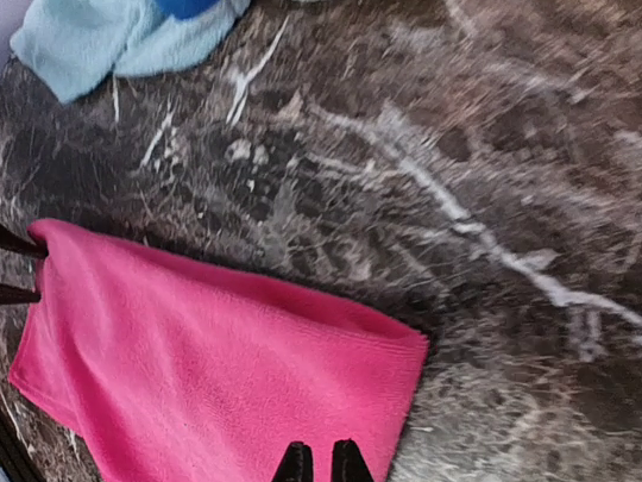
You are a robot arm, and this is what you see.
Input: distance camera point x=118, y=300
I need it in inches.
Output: 8.2 inches.
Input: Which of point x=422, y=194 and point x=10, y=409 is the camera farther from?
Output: Point x=10, y=409.
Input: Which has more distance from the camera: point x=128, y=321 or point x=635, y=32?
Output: Point x=128, y=321.
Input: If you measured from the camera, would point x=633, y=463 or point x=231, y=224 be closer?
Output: Point x=633, y=463.
